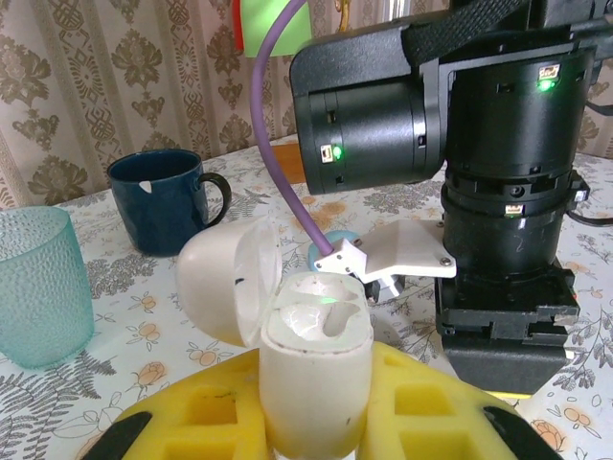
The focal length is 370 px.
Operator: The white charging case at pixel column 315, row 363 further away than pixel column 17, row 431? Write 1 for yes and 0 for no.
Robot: 0
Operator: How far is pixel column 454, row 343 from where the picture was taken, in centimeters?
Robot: 20.1 cm
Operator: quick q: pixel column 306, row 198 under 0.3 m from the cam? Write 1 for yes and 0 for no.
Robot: 0
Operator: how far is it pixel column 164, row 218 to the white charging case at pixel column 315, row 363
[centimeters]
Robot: 33.0 cm
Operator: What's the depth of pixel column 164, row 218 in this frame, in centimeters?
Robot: 35.4 cm
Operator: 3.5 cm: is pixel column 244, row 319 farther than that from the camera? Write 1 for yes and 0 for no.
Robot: 1
